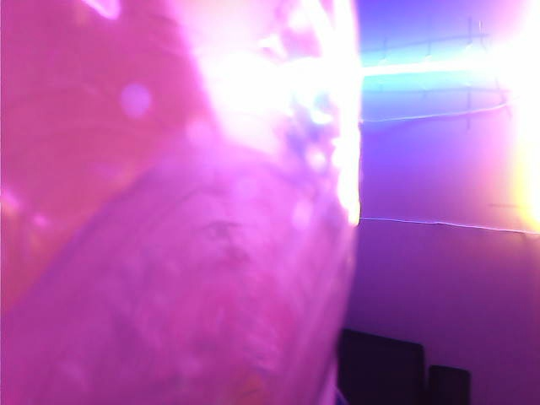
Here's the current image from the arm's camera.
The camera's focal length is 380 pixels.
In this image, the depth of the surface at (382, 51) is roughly 1.550m.
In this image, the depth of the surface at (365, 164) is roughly 1.647m.
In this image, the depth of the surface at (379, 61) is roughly 1.560m.
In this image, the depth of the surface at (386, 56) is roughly 1.549m.
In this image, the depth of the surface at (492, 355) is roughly 1.591m.
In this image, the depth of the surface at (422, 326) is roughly 1.667m.
